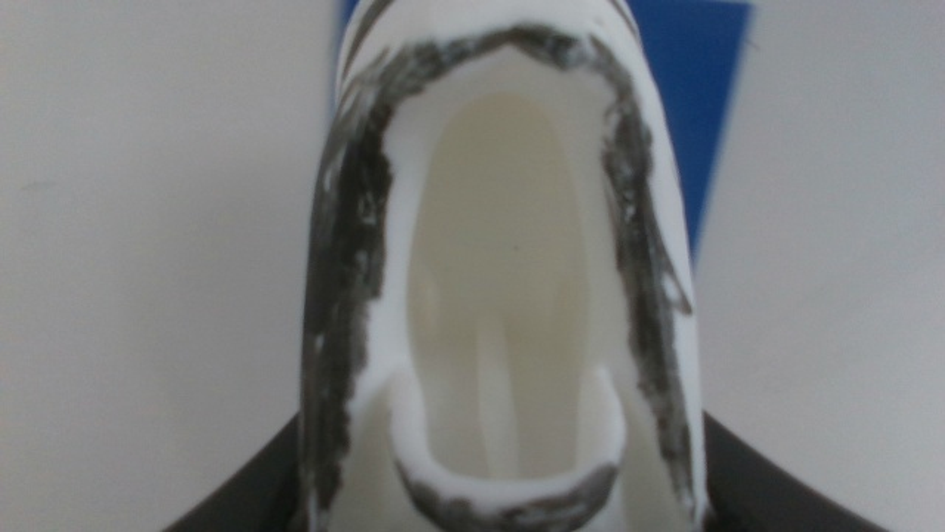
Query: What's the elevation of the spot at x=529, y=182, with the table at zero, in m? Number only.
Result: 0.074
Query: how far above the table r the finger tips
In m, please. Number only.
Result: 0.074
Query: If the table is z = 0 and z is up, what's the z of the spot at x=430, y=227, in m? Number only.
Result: 0.075
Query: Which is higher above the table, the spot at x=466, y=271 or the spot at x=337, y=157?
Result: spot at x=337, y=157
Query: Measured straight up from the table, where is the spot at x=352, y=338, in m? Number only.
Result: 0.114
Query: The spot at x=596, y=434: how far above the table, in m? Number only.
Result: 0.109
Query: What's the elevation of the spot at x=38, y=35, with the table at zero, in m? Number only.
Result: 0.000
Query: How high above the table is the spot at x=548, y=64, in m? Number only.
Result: 0.096
